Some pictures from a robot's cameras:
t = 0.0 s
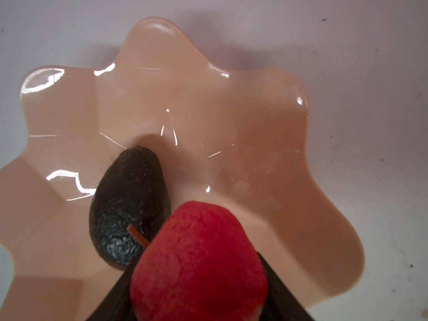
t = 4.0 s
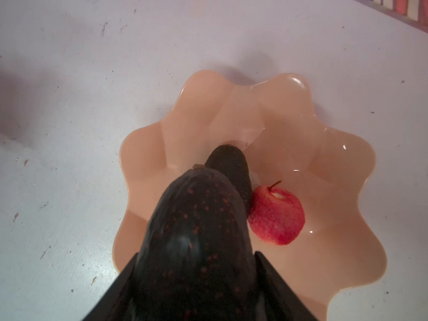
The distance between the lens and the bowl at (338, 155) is 0.20 m.
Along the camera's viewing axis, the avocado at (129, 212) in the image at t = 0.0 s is 0.12 m out.
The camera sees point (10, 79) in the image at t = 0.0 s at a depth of 0.19 m.
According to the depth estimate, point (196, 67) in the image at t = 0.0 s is 0.13 m from the camera.
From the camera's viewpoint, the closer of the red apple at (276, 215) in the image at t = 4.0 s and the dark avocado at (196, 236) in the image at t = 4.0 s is the dark avocado.
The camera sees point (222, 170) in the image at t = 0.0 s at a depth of 0.16 m.
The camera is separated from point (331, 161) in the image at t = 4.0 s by 0.20 m.
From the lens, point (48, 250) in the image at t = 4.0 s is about 0.20 m away.
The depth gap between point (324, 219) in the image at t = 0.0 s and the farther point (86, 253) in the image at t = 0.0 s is 0.04 m.
